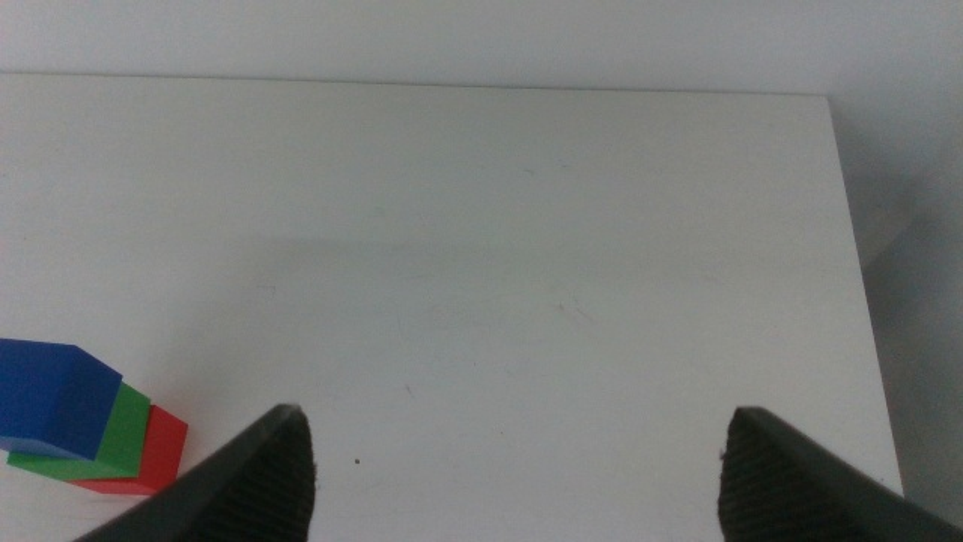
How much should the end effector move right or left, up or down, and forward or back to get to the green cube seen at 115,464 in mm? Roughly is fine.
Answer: Left: 216 mm, down: 167 mm, forward: 228 mm.
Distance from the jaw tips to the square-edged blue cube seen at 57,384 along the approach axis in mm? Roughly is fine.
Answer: Roughly 204 mm.
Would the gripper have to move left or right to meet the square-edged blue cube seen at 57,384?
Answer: Left.
